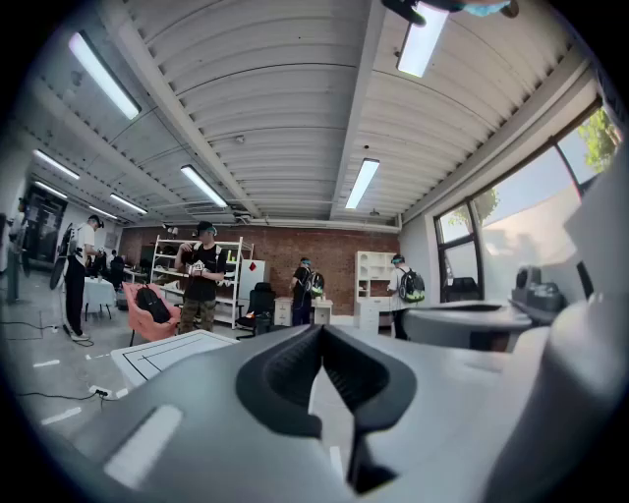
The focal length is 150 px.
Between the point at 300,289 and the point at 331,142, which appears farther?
the point at 300,289

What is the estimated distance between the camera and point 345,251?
355.8 centimetres

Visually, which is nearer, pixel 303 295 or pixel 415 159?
pixel 415 159

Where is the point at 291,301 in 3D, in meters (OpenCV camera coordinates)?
(-0.540, 1.019, 2.845)

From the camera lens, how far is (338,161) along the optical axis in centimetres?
193.0

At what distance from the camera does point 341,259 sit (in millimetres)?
3513

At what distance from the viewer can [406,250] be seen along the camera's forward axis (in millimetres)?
3266

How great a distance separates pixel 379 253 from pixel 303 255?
179.9 cm

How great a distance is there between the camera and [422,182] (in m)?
2.119

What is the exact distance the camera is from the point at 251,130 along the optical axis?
1388mm

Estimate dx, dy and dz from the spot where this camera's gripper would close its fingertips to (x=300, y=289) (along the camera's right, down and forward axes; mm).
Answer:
(-322, 624, 2390)

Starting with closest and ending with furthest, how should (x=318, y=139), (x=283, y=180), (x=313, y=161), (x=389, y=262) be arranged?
(x=318, y=139), (x=313, y=161), (x=283, y=180), (x=389, y=262)

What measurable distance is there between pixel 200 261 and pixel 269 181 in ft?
5.811

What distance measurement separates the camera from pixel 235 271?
9.393ft

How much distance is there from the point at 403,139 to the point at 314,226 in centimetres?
247.7

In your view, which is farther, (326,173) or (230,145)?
(326,173)

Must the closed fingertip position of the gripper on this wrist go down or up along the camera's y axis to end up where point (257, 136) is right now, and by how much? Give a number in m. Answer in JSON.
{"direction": "up", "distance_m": 1.469}

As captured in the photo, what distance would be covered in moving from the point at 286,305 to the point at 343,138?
114.65 inches

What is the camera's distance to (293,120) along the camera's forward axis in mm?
1306

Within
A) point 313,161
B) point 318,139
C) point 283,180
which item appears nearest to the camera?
point 318,139

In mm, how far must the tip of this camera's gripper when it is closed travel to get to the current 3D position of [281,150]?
2213

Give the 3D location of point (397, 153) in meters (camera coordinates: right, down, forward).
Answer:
(1.066, -1.306, 1.648)

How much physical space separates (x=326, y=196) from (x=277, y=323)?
2738 mm

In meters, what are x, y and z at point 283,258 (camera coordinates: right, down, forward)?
(-0.838, 0.206, 3.494)

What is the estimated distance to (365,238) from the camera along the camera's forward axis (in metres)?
3.641

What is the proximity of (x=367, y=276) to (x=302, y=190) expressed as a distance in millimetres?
2268

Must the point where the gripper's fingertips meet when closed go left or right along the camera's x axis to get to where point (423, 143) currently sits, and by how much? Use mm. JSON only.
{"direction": "right", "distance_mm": 1311}
